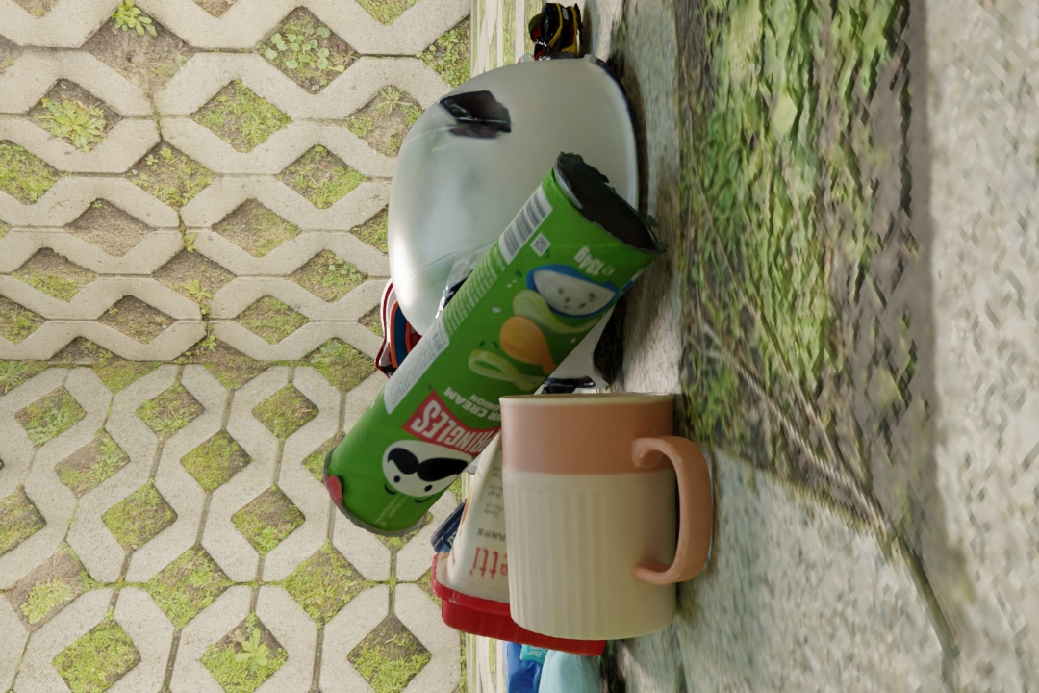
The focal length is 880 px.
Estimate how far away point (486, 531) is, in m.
0.488
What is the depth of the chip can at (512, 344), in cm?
48.2
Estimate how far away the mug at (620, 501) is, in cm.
40.6
